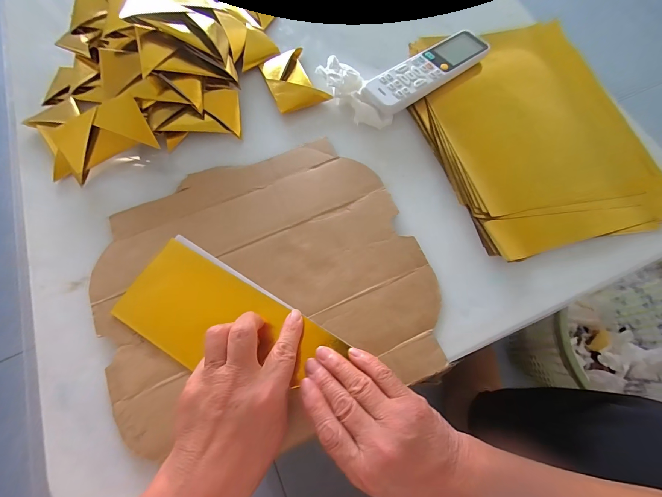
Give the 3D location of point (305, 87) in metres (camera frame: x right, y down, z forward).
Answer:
(-0.032, -0.202, 0.381)

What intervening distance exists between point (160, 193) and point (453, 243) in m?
0.33

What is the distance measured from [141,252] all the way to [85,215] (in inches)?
4.02

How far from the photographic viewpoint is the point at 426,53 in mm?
380

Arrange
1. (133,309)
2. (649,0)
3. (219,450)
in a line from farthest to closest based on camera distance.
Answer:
(649,0)
(133,309)
(219,450)

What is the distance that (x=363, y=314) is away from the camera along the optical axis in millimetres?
281

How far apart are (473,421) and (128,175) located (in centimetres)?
61.6

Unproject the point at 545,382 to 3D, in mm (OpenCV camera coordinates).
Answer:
(394, 246, 555)

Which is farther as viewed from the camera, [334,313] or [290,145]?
[290,145]

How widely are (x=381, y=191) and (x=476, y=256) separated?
0.386 feet

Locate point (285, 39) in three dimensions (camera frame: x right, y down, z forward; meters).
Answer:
(-0.064, -0.292, 0.423)

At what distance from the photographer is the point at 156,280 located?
0.29m

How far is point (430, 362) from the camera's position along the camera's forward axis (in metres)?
0.27

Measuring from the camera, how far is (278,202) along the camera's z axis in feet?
1.07

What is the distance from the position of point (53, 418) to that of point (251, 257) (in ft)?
0.72

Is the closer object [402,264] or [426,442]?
[426,442]

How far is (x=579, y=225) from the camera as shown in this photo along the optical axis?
1.034 feet

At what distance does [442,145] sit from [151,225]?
13.17 inches

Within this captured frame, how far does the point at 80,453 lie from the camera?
0.26 meters

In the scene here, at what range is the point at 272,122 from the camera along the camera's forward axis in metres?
0.37

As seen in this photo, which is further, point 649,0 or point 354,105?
point 649,0

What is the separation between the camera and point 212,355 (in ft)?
0.77

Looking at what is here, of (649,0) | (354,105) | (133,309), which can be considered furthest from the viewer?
(649,0)
